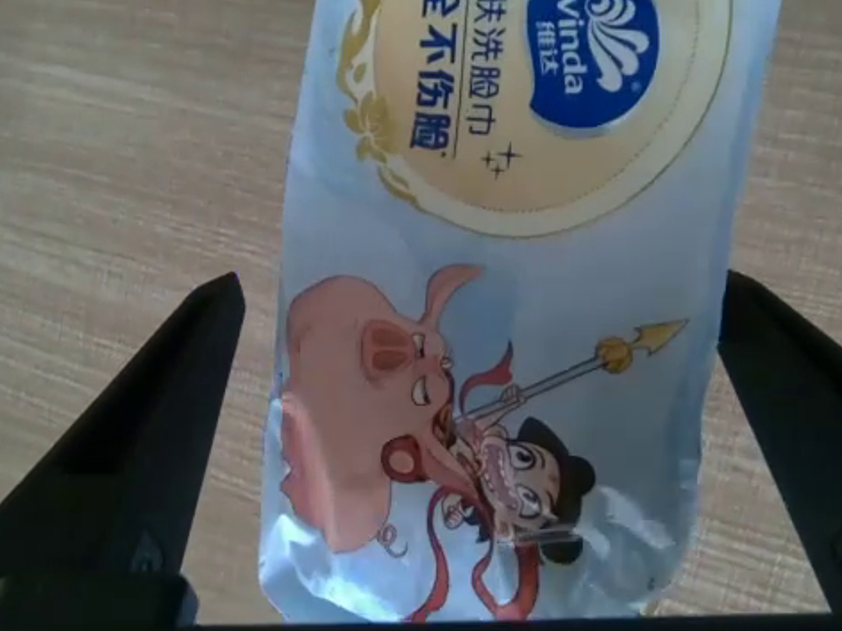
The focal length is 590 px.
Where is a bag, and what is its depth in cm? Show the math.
Position in the image: (522, 126)
Edge pixels: (281, 288), (717, 325)
Span in the image = √((717 − 281)² + (325 − 288)²) = 438 px
Physical span ≈ 6.9 cm
Depth = focal length × physical span ÷ span in the image = 590 × 6.9 ÷ 438 = 9.3 cm
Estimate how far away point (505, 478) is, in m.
0.092
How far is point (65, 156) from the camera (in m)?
0.240
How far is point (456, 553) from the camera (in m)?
0.095
